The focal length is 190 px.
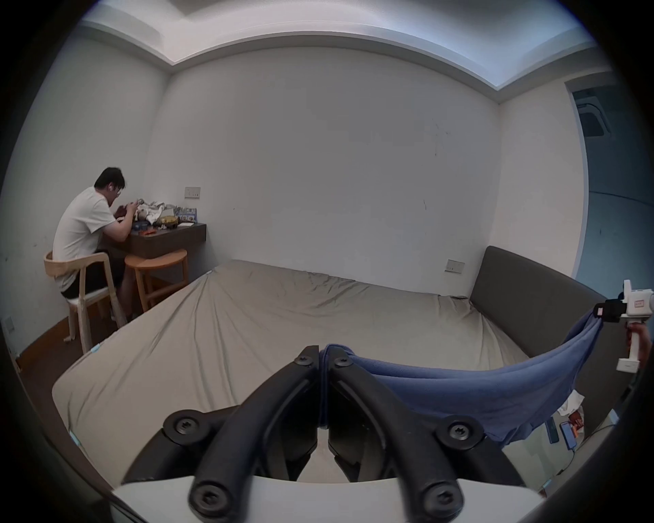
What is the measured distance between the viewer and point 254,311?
0.825 metres

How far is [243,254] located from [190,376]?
109.4 centimetres

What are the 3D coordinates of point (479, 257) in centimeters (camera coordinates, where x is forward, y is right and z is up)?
(128.4, 125.0, 4.0)

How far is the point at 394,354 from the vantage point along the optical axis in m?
0.695

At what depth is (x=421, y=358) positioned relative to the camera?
682 millimetres

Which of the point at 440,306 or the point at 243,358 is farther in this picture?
the point at 440,306

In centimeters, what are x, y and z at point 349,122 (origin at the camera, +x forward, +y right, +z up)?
(109.3, 14.9, 95.4)

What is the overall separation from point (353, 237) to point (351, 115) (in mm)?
867

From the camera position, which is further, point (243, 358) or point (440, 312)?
point (440, 312)

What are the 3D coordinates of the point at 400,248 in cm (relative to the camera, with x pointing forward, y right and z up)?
(131.5, 51.9, 10.0)

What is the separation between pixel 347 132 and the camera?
111.6 cm

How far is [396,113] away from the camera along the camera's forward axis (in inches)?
41.15

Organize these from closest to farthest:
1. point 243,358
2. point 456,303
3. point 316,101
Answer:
point 243,358 → point 316,101 → point 456,303

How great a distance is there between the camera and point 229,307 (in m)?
0.806

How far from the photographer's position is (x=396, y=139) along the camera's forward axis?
3.620 feet

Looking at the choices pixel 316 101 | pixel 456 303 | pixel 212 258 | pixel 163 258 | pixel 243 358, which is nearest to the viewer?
pixel 243 358

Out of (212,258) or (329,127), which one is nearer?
(329,127)

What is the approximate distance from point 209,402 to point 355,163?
140.1cm

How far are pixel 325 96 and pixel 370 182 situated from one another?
28.51 inches

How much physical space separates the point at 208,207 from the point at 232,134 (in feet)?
1.970

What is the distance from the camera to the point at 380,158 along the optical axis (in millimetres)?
1151

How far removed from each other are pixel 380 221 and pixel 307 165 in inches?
24.63

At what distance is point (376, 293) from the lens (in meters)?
1.241
